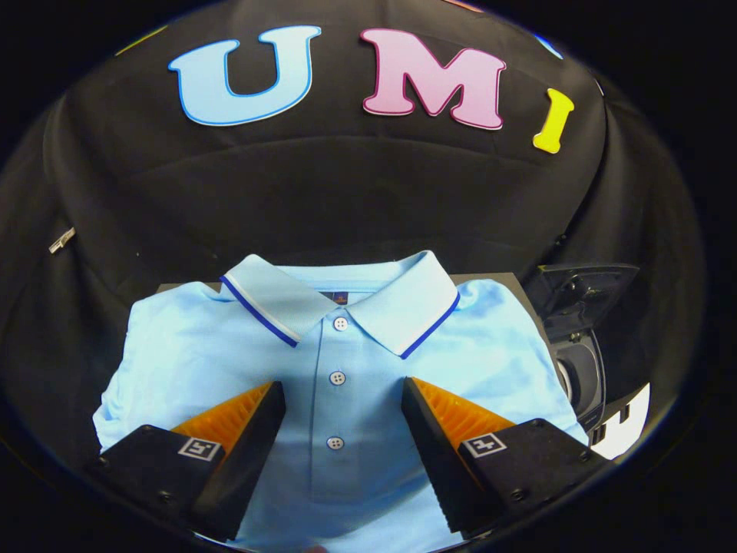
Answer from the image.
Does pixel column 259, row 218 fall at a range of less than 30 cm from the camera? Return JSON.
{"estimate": false}
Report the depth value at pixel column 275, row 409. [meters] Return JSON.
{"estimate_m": 0.116}
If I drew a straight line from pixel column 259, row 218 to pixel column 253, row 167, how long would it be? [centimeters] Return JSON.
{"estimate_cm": 16.2}
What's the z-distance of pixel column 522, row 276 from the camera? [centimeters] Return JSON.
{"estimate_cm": 104.3}
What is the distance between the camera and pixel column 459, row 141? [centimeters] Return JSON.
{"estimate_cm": 52.0}
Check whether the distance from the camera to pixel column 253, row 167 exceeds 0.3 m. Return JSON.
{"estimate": true}
